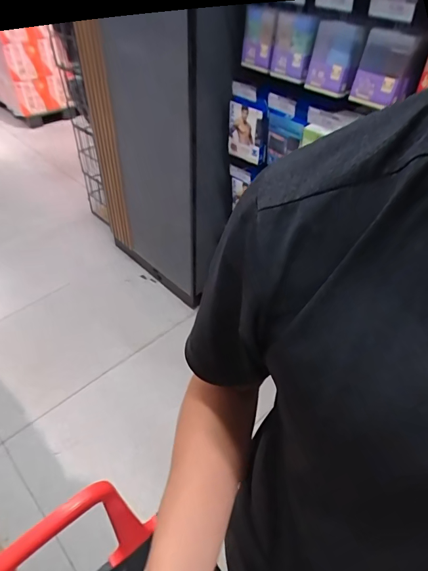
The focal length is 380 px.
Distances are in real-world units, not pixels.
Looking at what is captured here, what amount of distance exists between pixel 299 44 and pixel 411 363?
1153 millimetres

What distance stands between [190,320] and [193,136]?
1065 millimetres

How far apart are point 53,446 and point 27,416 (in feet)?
0.99

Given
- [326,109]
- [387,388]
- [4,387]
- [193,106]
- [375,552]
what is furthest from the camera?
[4,387]

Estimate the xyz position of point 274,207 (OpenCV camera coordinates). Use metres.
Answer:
(0.038, -0.049, 0.239)

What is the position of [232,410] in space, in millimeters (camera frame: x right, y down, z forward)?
(22, 145, 440)

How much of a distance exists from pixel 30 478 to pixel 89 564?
1.239ft

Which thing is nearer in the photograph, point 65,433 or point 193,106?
point 193,106

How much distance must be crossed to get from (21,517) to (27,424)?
1.373 ft

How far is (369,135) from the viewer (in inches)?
8.43

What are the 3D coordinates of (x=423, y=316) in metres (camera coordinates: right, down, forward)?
(0.109, 0.016, 0.197)

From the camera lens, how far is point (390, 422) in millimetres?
229

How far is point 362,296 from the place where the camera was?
0.716ft

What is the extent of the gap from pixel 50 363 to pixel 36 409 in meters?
0.26

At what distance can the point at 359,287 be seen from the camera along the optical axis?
0.717 feet

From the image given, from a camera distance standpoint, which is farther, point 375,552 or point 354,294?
point 375,552

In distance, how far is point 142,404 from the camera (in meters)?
1.73

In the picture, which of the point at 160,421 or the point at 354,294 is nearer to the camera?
the point at 354,294

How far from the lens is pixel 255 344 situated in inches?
11.49

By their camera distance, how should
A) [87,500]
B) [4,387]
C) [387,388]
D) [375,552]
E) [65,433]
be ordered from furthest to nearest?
1. [4,387]
2. [65,433]
3. [87,500]
4. [375,552]
5. [387,388]

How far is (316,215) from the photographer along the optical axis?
0.23 m

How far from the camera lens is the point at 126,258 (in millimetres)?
2593

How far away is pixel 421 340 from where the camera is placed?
0.20 m
